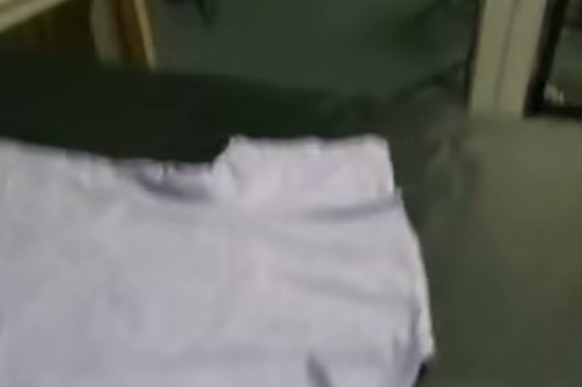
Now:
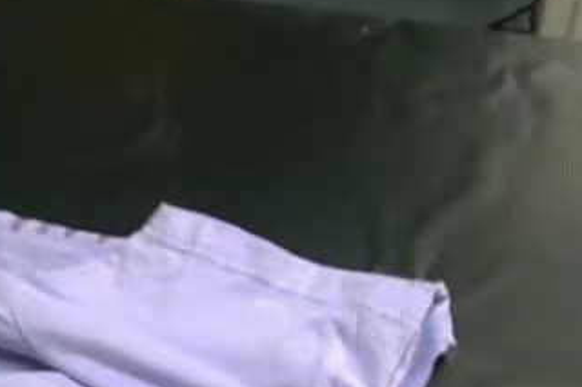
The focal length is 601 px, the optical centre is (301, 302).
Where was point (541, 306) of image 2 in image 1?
[473, 325]
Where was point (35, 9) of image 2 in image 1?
[36, 84]
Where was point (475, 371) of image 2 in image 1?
[427, 375]
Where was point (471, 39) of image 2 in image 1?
[413, 113]
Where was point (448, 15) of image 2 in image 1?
[390, 69]
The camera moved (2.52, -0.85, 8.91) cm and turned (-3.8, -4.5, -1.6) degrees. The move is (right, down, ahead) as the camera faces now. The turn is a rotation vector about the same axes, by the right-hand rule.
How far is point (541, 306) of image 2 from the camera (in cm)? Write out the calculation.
Match in image 1: (473, 325)
Lens distortion: small
Corrected for the turn = (473, 325) rotated by (3.8, 4.5, 1.6) degrees = (525, 291)
Disparity in x = 525 - 541 = -16 px
Pixels from centre = 525 - 301 = 224 px
Depth = (focal length · move right - pixels from centre · move ahead) / disparity = (601 · 2.52 - 224 · 8.91) / (-16) = (1514.52 - 1995.84) / (-16) = -481.32 / (-16) = 30.1 cm
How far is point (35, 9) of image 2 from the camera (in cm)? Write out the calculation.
Match in image 1: (36, 84)
Lens distortion: small
Corrected for the turn = (36, 84) rotated by (3.8, 4.5, 1.6) degrees = (91, 39)
Disparity in x = 91 - 35 = 56 px
Pixels from centre = 91 - 301 = -210 px
Depth = (focal length · move right - pixels from centre · move ahead) / disparity = (601 · 2.52 - (-210) · 8.91) / 56 = (1514.52 - (-1871.1)) / 56 = 3385.62 / 56 = 60.5 cm
